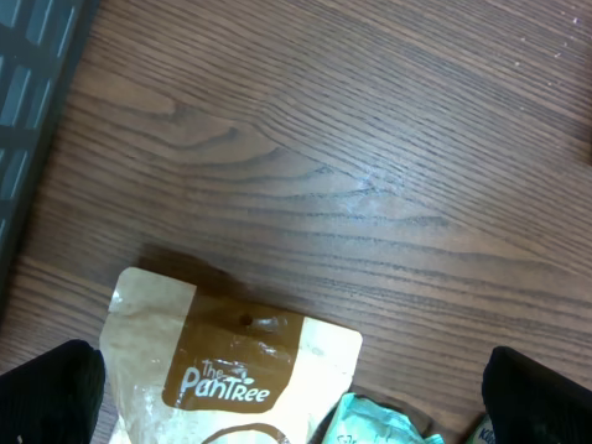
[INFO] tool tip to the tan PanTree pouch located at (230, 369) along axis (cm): 9.7
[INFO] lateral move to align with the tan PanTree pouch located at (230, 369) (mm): left 32
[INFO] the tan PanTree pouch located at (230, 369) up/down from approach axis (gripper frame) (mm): down 103
